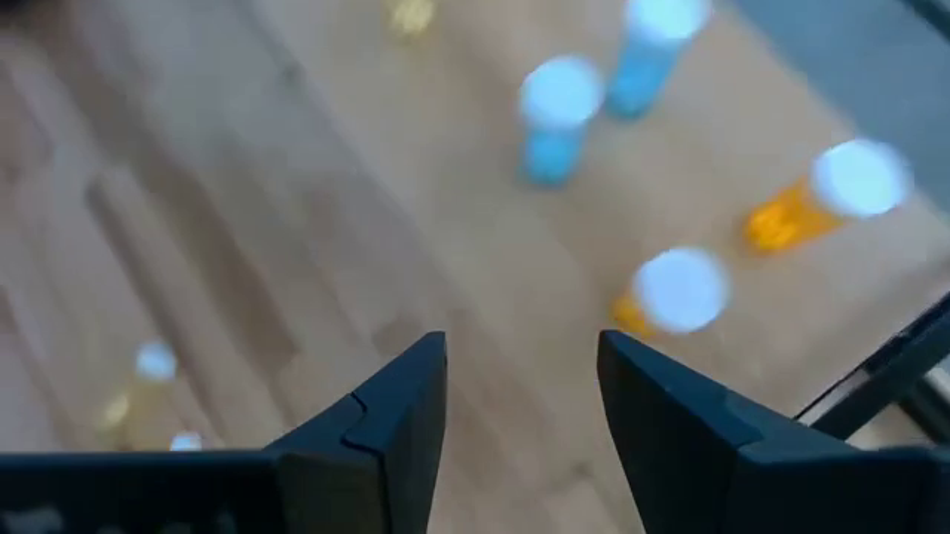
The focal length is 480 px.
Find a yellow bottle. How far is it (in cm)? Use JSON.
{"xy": [855, 186], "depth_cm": 15.6}
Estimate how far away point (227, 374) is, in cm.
36.2
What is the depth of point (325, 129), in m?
0.402
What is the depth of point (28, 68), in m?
0.425
